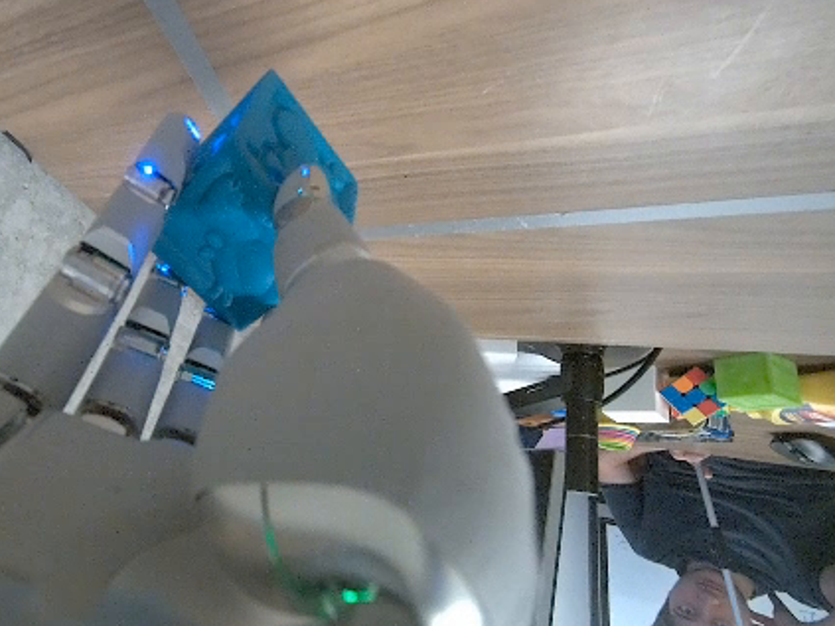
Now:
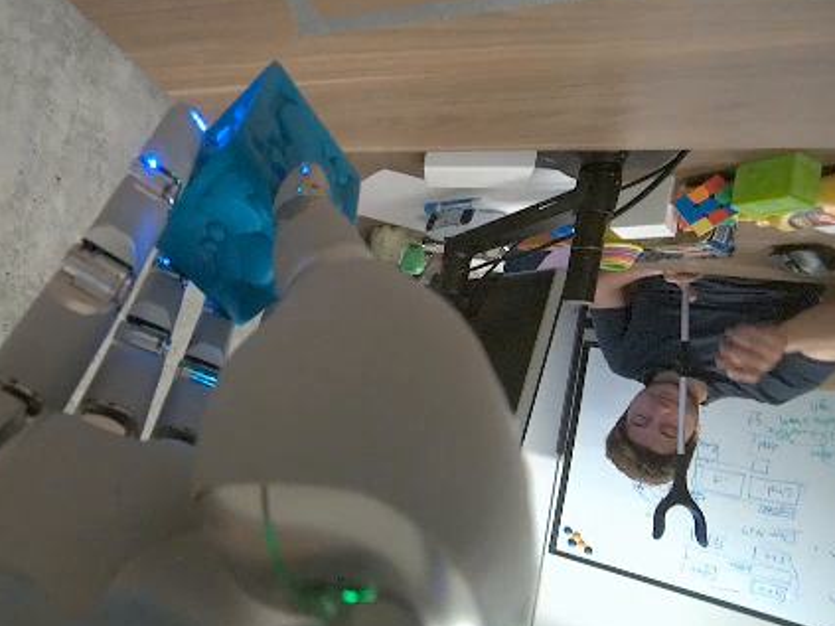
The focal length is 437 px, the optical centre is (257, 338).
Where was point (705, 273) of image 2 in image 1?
[711, 454]
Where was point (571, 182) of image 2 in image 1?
[556, 366]
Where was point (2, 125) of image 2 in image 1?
[6, 308]
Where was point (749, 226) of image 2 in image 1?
[741, 416]
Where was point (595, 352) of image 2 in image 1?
[613, 532]
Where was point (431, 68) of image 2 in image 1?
[408, 271]
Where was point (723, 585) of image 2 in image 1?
out of view
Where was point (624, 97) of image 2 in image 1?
[591, 303]
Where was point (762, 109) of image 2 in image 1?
[723, 319]
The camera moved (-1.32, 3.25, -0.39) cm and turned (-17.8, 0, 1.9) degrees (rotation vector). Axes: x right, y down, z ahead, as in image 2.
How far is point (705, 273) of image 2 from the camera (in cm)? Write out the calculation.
Same point in image 1: (711, 454)
Lens distortion: small, but non-square pixels can throw off triangulation
Estimated depth ≈ 100.2 cm
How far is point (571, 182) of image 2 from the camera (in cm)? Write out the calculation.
Same point in image 1: (556, 366)
Lens distortion: small, but non-square pixels can throw off triangulation
Estimated depth ≈ 62.4 cm
